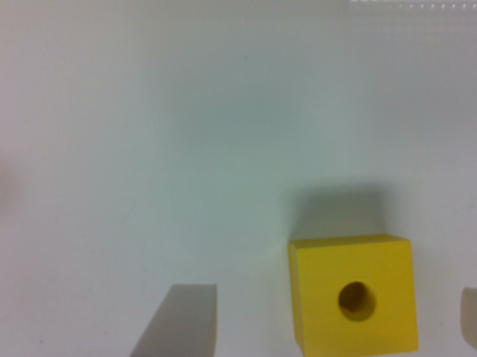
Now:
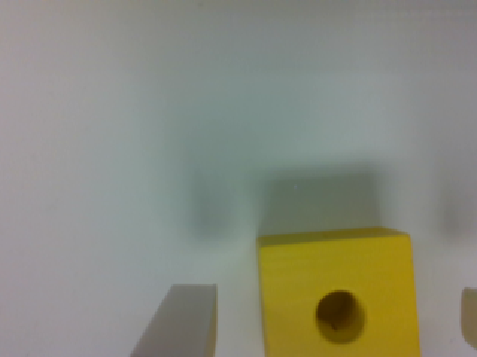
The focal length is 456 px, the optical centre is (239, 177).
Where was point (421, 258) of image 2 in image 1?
[418, 257]
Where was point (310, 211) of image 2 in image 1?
[331, 221]
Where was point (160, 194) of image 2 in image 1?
[212, 206]
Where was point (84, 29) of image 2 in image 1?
[153, 75]
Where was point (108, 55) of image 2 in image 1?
[172, 97]
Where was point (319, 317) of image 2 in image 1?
[341, 302]
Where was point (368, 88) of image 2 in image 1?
[377, 123]
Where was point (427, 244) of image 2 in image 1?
[422, 247]
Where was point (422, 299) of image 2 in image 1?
[419, 290]
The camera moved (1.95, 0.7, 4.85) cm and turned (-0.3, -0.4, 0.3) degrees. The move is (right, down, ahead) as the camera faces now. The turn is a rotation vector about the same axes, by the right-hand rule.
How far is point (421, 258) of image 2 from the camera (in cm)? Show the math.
In image 1: (418, 257)
Lens distortion: small
Without the rotation = (418, 257) rotated by (0.3, 0.4, -0.3) degrees = (422, 254)
Parallax in y = 254 - 258 = -4 px, too small to triangulate
Depth ≈ 18.2 cm
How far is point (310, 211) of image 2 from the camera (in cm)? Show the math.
In image 1: (331, 221)
Lens distortion: small
Without the rotation = (331, 221) rotated by (0.3, 0.4, -0.3) degrees = (334, 218)
Parallax in x = 334 - 310 = 24 px
Pixels from centre = 334 - 239 = 95 px
Depth = (focal length * move right - pixels from centre * move ahead) / parallax = (456 * 1.95 - 95 * 4.85) / 24 = (889.2 - 460.75) / 24 = 428.45 / 24 = 17.9 cm
